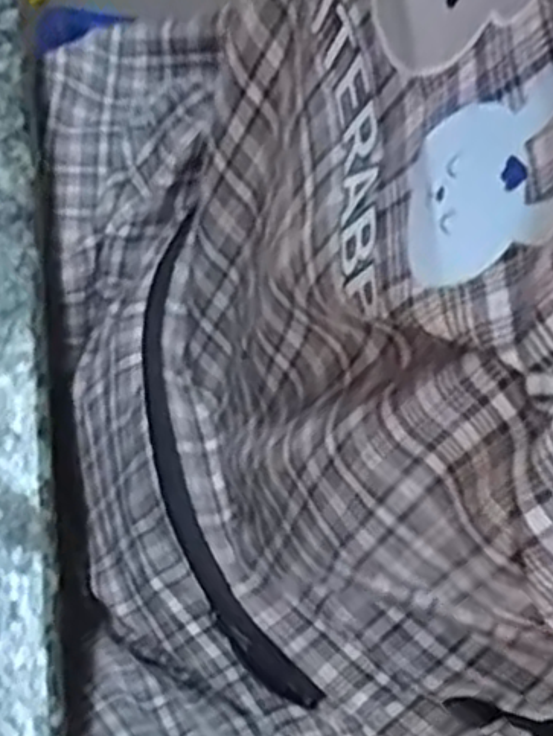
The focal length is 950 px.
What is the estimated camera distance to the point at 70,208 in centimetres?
46.2

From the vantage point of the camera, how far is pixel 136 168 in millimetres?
459

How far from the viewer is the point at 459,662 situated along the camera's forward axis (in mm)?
287

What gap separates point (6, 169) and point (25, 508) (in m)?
0.134

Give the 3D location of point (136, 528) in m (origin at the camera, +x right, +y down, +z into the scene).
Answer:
(-0.056, 0.064, 0.371)

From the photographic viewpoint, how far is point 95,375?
1.359ft

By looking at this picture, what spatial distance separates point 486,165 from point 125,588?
0.258 metres

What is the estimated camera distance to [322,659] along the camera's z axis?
1.063 feet

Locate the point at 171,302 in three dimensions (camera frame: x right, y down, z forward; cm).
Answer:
(-4.2, -2.4, 37.9)

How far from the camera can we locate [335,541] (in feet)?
0.826

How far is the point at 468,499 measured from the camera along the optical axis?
0.197m

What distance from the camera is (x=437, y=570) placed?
0.228 m

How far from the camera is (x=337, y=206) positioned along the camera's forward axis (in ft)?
0.740

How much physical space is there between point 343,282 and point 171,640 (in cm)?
21.0

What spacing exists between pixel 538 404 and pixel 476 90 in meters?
0.060

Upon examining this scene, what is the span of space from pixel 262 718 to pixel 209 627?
40 mm

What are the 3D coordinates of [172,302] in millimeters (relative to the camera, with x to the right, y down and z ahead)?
(-41, -24, 379)

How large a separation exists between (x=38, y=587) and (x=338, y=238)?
0.421 feet
